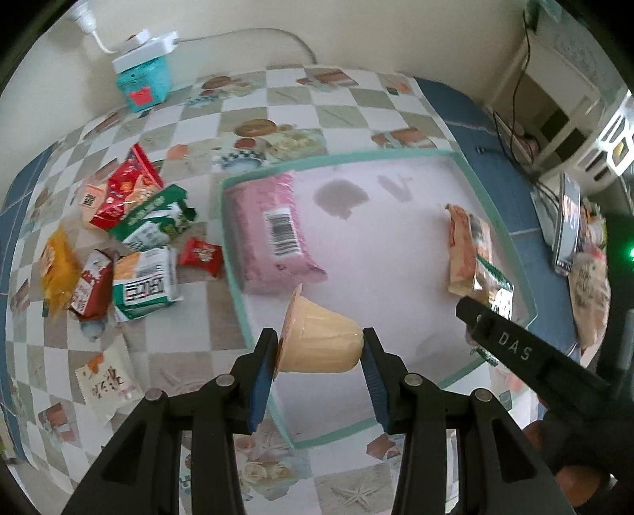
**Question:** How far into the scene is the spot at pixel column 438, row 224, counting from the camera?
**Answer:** 0.242m

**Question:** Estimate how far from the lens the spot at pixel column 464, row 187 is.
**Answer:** 0.262m

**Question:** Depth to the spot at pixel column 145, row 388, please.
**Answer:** 0.162m

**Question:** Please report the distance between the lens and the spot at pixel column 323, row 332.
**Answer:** 0.110m

